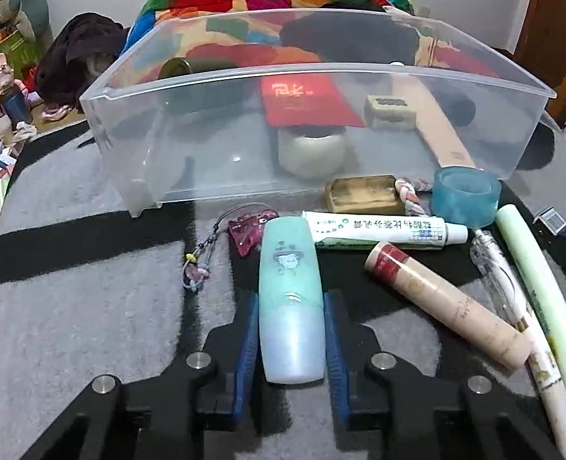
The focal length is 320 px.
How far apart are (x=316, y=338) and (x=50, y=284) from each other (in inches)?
5.53

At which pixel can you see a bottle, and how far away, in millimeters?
[293, 301], 113 millimeters

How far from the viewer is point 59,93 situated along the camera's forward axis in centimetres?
71.2

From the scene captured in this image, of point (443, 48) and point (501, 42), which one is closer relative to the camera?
point (443, 48)

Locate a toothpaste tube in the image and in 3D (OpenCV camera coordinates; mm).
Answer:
[383,231], at (45, 1, 139)

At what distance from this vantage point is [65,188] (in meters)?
0.180

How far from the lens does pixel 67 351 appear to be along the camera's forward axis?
114 millimetres

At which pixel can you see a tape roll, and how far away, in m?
(466,192), 0.138 m

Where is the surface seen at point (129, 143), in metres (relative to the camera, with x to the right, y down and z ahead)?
(-0.074, -0.041, 0.136)

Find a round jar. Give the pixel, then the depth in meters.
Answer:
[311,153], 0.155 meters

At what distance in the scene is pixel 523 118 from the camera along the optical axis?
141 millimetres

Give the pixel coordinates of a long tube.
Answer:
(546, 296)

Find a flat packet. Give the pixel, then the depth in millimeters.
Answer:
(308,102), 132 millimeters

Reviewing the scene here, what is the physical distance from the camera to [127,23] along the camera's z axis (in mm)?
1289

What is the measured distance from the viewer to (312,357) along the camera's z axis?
0.104m

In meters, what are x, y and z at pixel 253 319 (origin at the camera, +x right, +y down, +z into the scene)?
(-0.010, 0.030, 0.104)

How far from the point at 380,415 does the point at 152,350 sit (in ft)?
0.308

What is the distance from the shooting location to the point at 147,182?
6.19 inches

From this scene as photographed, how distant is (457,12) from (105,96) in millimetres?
2331

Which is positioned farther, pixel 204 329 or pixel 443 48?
pixel 443 48

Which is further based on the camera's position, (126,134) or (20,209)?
(20,209)

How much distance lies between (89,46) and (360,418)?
97.3 centimetres

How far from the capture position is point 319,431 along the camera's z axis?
0.314 feet
